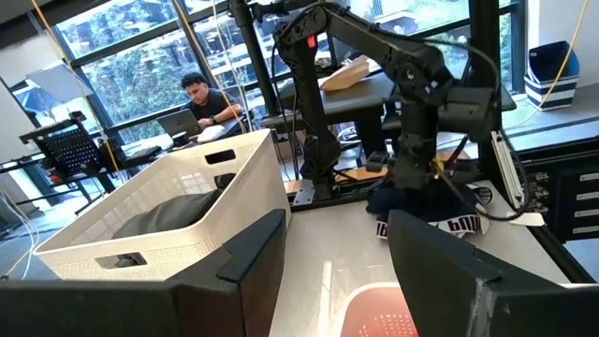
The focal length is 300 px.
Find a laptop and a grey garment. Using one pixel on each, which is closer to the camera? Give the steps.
Laptop: pixel (180, 122), depth ≈ 231.5 cm
Grey garment: pixel (180, 212), depth ≈ 43.8 cm
Compare the depths: 43.8 < 231.5
Closer: grey garment
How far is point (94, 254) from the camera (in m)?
0.42
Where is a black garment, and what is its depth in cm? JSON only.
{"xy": [217, 104], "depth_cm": 253.1}
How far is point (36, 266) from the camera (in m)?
2.85
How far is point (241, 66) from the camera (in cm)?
320.0
